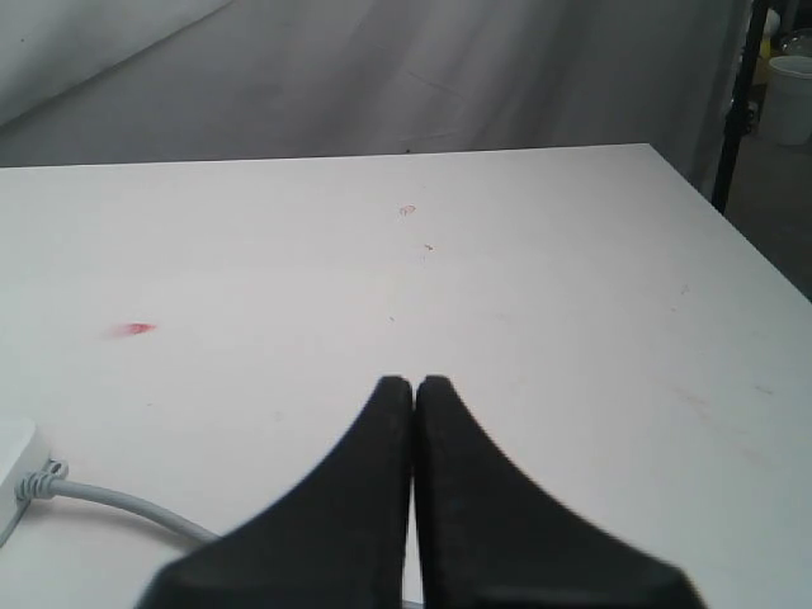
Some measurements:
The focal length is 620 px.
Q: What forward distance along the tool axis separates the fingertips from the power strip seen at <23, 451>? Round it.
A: Roughly 15 cm.
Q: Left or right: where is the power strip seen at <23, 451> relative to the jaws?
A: Confirmed: left.
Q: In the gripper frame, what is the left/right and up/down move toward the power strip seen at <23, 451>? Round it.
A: Move the gripper 18 cm to the left and 11 cm down.
